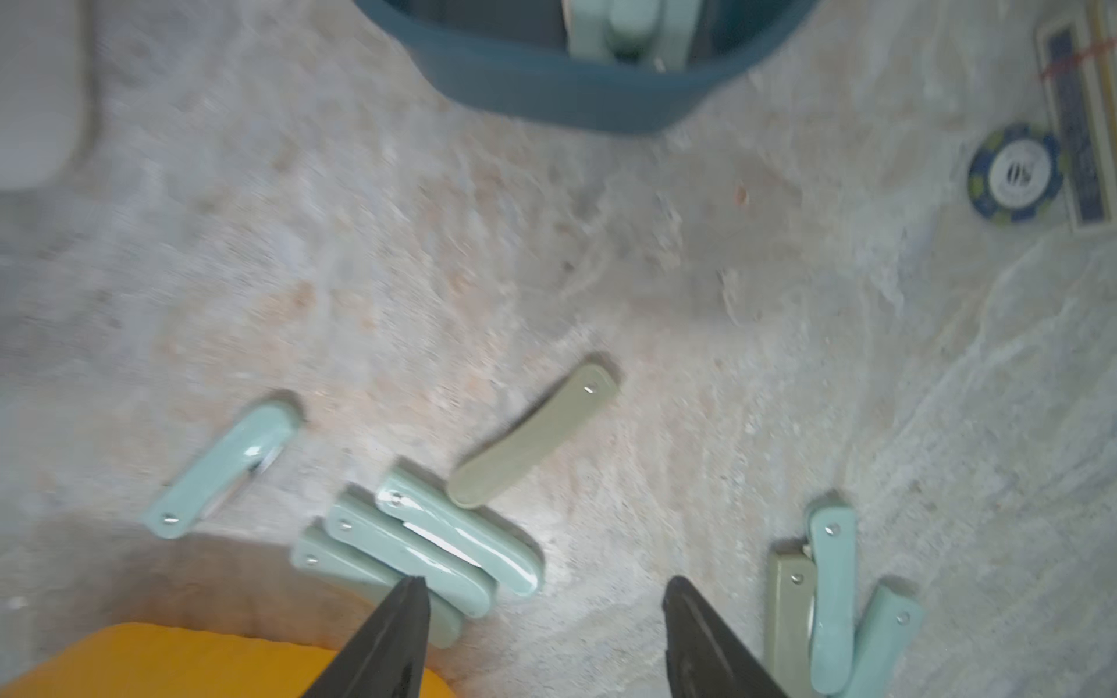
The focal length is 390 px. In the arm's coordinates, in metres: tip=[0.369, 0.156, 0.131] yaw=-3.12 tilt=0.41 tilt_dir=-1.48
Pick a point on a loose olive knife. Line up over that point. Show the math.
Loose olive knife: at (534, 438)
Going straight down, the gripper lands at: (552, 454)
Gap right in the picture ≈ -0.010 m
Gap up in the picture ≈ 0.008 m
Picture right, in the arm's axes = (cos(yaw), sin(yaw)) = (cos(-3.12), sin(-3.12)) = (-1.000, -0.022)
Picture up, in the arm's axes = (-sin(yaw), cos(yaw)) = (0.022, -1.000)
Move = gap right · picture right + gap up · picture up = -0.010 · (-1.000, -0.022) + 0.008 · (0.022, -1.000) = (0.010, -0.008) m
Goal = tip + move = (0.369, 0.156) + (0.010, -0.008) = (0.379, 0.148) m
Distance to move = √(0.010² + (-0.008)²) = 0.013 m
Already lined up (within 0.02 m)? 0.013 < 0.02, so yes
